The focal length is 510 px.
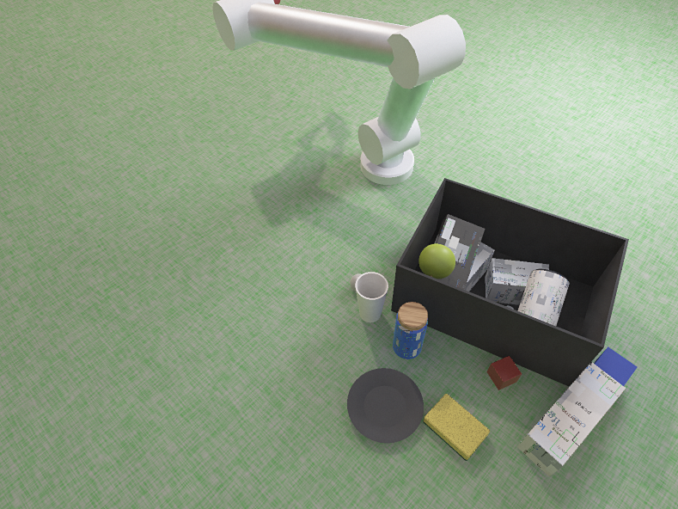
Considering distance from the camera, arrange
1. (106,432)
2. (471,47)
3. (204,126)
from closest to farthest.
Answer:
1. (106,432)
2. (204,126)
3. (471,47)

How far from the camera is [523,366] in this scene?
1.014 metres

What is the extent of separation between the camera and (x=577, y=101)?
4.971ft

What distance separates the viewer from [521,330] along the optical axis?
929mm

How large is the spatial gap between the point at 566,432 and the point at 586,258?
38.2 centimetres

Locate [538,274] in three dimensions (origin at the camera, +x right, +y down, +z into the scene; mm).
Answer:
(389, 39, 988)

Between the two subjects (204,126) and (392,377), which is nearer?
(392,377)

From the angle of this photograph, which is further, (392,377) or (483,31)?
(483,31)

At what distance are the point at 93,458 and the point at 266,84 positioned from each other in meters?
1.150

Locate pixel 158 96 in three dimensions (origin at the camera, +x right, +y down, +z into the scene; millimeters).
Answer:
(-560, -489, 1573)

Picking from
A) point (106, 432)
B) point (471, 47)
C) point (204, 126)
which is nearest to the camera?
point (106, 432)

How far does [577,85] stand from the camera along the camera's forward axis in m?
1.560

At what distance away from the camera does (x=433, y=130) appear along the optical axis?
1451 mm

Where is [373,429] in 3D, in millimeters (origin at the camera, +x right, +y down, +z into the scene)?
(64, 324, 940)

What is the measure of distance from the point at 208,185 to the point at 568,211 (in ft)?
3.024

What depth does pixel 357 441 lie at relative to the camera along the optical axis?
0.937 meters

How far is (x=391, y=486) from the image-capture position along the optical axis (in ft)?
2.921

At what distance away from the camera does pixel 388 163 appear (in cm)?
130.1

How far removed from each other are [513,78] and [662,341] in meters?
0.919

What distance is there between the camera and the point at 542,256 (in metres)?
1.127

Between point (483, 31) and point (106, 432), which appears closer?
point (106, 432)

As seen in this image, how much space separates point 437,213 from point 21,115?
50.50 inches

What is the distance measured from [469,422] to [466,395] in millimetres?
69
